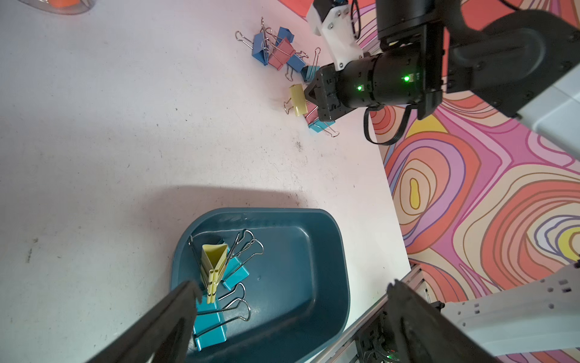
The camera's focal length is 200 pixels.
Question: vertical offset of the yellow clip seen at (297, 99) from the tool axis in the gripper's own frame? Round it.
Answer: Go 4cm up.

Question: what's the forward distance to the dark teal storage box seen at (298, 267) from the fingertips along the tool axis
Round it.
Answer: 18cm forward.

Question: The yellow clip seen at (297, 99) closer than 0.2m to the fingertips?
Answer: No

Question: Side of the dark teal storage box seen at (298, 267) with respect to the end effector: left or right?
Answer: I'd say right.

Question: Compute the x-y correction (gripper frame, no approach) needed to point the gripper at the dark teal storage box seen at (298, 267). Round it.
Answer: You'd move 1cm right and 19cm down.

